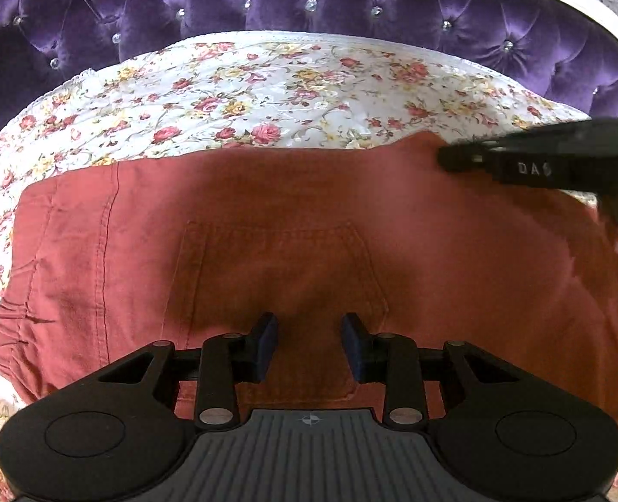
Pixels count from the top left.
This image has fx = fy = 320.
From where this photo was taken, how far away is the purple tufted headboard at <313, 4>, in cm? ~35.6 cm
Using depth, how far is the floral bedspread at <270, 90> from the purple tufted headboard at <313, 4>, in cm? ~20.8 cm
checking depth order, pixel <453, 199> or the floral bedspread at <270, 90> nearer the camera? pixel <453, 199>
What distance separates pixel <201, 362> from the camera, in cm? ~8.3 cm
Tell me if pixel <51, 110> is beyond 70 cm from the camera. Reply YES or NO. NO
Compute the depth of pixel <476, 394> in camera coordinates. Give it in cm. ~6.3 cm
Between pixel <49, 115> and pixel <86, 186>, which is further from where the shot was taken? pixel <49, 115>
